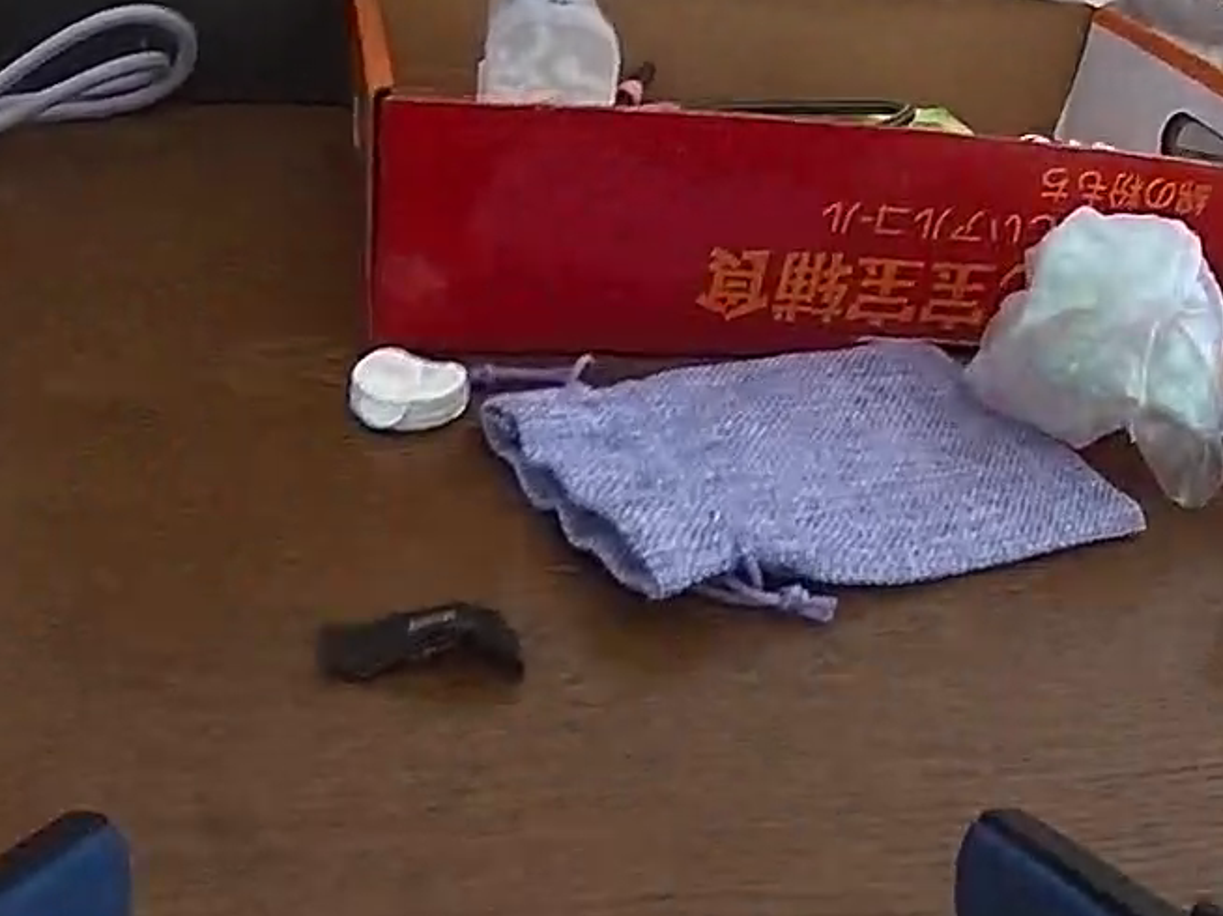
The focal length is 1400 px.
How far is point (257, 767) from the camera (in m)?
0.24
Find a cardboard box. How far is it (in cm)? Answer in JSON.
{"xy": [517, 229], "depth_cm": 35.3}
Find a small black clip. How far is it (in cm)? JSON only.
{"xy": [350, 651], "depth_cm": 26.2}
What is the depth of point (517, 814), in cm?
23.4
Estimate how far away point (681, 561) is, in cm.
27.4
